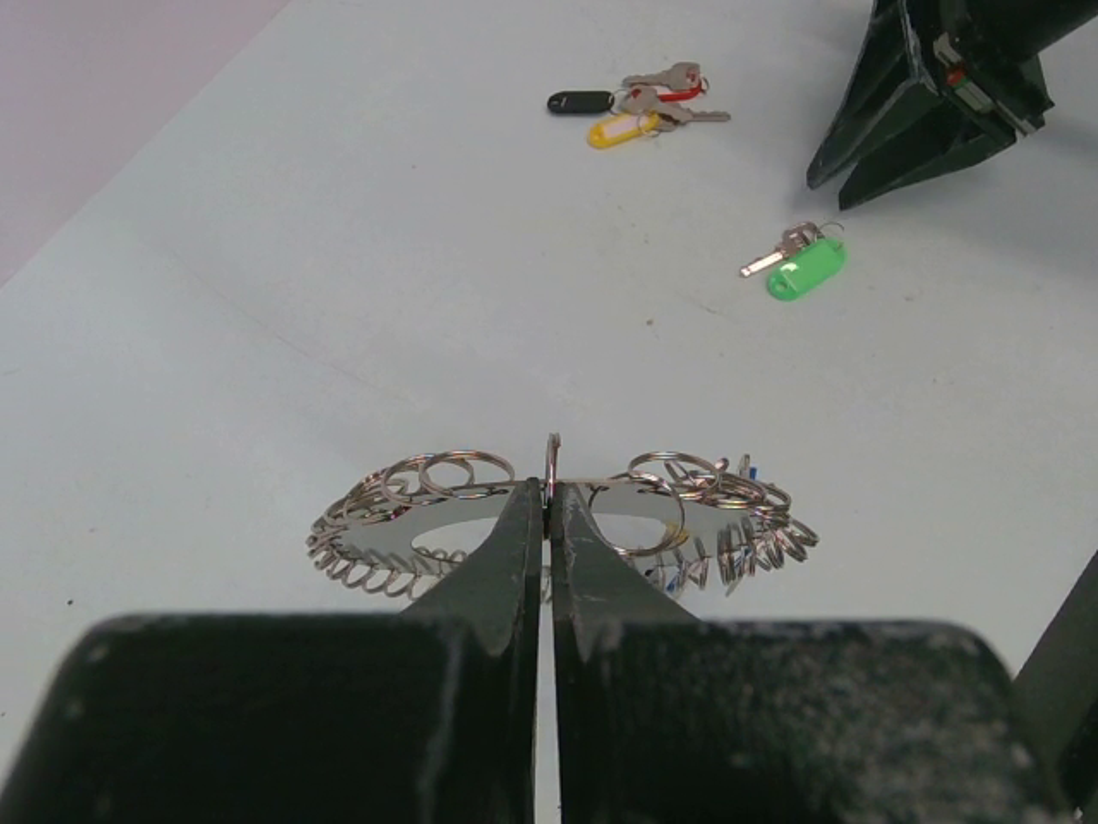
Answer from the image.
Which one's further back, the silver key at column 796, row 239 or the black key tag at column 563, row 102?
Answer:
The black key tag.
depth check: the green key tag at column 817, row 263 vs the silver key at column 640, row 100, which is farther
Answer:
The silver key.
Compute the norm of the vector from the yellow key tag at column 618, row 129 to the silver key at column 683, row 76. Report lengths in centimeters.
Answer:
6.0 cm.
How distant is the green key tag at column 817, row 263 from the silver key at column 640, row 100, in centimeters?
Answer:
17.2 cm.
